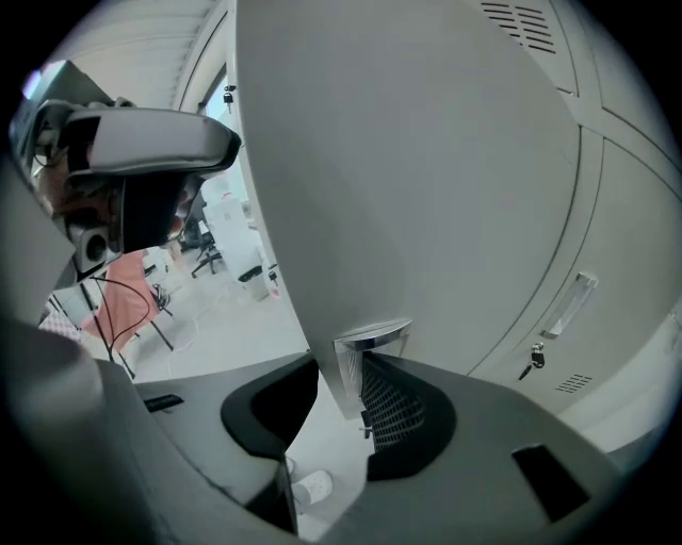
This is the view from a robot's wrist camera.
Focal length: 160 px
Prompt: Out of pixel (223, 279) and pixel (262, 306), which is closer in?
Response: pixel (262, 306)

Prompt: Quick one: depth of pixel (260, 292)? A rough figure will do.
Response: 128 cm

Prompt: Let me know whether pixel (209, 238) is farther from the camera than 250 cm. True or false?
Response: false

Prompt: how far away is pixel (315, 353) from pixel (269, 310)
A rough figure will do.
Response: 124 cm

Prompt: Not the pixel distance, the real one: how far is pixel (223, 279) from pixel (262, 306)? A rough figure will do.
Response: 91 cm

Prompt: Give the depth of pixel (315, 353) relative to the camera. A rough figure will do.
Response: 10 cm

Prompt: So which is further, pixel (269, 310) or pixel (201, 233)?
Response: pixel (201, 233)

